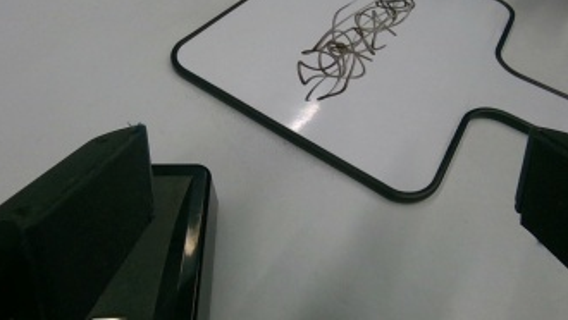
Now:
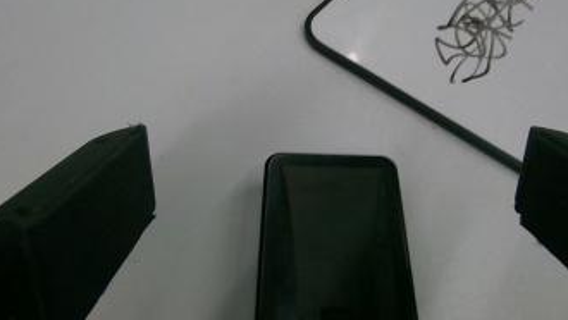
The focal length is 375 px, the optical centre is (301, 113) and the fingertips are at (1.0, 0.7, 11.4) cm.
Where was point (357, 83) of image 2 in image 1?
[215, 104]
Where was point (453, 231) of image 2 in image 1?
[287, 243]
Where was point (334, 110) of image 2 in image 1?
[186, 131]
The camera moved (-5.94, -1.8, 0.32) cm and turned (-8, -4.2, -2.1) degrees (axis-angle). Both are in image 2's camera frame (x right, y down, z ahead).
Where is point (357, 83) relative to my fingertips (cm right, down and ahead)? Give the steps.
Match in image 1: (215, 104)
Lens distortion: small
Corrected for the turn = (215, 104) rotated by (8, 4.2, 2.1) degrees = (244, 49)
Parallax in x = 244 - 357 = -113 px
Pixels from centre = 244 - 301 = -57 px
Depth = (focal length * move right - pixels from centre * move ahead) / parallax = (375 * (-5.94) - (-57) * 0.32) / (-113) = (-2227.5 - (-18.24)) / (-113) = -2209.26 / (-113) = 19.6 cm
Right of the camera = (x - centre x) * depth / focal length = (357 - 301) * 19.6 / 375 = 2.9 cm
Down from the camera = (y - centre y) * depth / focal length = (83 - 113) * 19.6 / 375 = -1.6 cm
Offset = (right, down, depth) - fingertips = (2.9, -1.6, 19.6) - (1.0, 0.7, 11.4) = (1.9, -2.3, 8.2) cm
Would closing now pinch that exact spot? no
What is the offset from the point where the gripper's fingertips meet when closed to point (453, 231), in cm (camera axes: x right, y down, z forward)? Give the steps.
Match in image 1: (287, 243)
Lens distortion: small
Corrected for the turn = (287, 243) rotated by (8, 4.2, 2.1) degrees = (311, 187)
Parallax in x = 311 - 453 = -142 px
Pixels from centre = 311 - 301 = 10 px
Depth = (focal length * move right - pixels from centre * move ahead) / parallax = (375 * (-5.94) - 10 * 0.32) / (-142) = (-2227.5 - 3.2) / (-142) = -2230.7 / (-142) = 15.7 cm
Right of the camera = (x - centre x) * depth / focal length = (453 - 301) * 15.7 / 375 = 6.4 cm
Down from the camera = (y - centre y) * depth / focal length = (231 - 113) * 15.7 / 375 = 4.9 cm
Offset = (right, down, depth) - fingertips = (6.4, 4.9, 15.7) - (1.0, 0.7, 11.4) = (5.4, 4.2, 4.3) cm
Would closing now pinch that exact spot? no
